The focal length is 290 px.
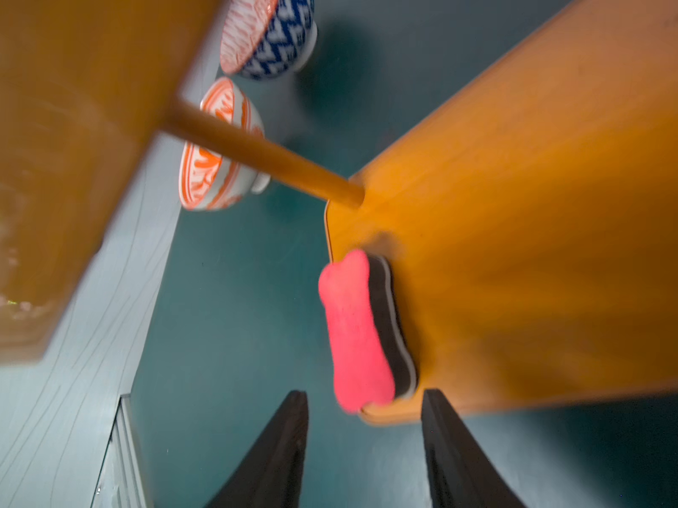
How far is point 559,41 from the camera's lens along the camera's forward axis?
123 millimetres

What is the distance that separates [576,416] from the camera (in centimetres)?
9.9

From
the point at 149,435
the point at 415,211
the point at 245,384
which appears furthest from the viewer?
the point at 149,435

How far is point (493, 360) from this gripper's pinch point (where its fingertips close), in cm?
6.2

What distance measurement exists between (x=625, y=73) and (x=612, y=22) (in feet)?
0.08

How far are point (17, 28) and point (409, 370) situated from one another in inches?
6.18

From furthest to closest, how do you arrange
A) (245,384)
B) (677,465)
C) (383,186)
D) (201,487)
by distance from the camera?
(201,487)
(245,384)
(383,186)
(677,465)

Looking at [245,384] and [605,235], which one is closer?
[605,235]

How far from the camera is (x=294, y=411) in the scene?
8.2cm

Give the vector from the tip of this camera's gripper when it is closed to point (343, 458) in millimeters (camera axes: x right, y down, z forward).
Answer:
(-7, 61, 73)

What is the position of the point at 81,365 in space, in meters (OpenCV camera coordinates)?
(-0.393, 0.160, 0.461)

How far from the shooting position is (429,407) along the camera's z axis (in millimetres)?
86

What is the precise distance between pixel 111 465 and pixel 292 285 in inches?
19.24

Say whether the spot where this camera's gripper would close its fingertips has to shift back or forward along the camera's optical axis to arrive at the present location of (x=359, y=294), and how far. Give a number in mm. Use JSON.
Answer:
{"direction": "forward", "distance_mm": 45}

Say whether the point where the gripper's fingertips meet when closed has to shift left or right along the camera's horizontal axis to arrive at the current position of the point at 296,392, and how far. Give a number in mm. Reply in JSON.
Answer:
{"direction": "left", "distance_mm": 23}

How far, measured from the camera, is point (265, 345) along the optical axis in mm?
241

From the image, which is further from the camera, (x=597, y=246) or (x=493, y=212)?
(x=493, y=212)

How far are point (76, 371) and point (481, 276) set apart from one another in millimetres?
592

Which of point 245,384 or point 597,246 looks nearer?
point 597,246

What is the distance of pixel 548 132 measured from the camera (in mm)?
118

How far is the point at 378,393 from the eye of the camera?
0.12 meters

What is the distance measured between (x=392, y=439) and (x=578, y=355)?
0.09 m

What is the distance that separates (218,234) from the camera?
1.164 feet

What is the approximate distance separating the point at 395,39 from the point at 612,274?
0.629 feet

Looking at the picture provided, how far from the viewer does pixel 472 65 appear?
0.504 feet

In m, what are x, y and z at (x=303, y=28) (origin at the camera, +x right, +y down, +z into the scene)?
(-0.029, -0.178, 0.239)

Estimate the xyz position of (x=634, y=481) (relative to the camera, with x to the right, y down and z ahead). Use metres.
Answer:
(0.094, 0.067, 0.087)
